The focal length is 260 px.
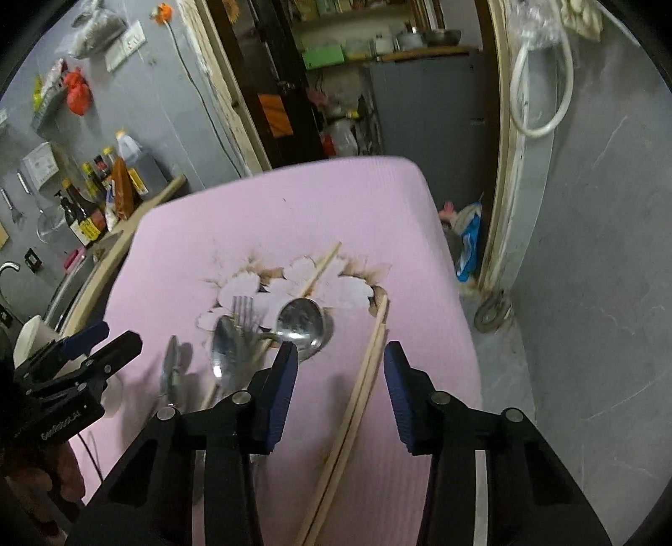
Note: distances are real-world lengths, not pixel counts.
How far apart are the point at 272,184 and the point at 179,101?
48.3 cm

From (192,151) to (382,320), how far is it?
2.388 ft

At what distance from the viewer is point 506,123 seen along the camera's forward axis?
0.470 meters

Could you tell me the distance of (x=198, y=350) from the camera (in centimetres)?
21.2

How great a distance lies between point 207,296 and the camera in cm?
25.8

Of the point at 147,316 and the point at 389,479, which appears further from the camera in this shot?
the point at 147,316

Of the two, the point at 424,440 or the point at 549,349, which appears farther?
the point at 549,349

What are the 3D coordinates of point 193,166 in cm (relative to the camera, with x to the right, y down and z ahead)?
(-43.0, -34.9, 62.3)

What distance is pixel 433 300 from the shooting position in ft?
0.611

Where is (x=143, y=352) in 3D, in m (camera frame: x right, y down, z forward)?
(-0.225, 0.080, 0.228)

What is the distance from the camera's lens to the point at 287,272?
25.0 centimetres

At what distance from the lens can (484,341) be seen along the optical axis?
0.853 metres

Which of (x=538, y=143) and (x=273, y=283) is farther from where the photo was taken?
(x=538, y=143)

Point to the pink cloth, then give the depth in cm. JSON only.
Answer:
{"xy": [273, 209], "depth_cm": 32.1}

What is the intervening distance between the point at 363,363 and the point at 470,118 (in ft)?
3.432

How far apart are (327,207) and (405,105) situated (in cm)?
76.6

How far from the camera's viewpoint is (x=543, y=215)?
0.582m

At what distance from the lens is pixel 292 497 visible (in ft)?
0.373
